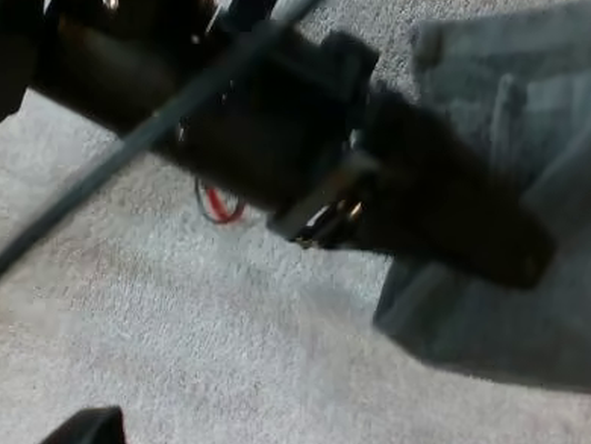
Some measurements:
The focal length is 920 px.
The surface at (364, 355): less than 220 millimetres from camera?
No
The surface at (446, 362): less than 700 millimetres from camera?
Yes
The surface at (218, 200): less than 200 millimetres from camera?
No
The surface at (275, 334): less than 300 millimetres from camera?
No
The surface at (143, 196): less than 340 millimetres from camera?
No
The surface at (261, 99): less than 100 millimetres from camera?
No
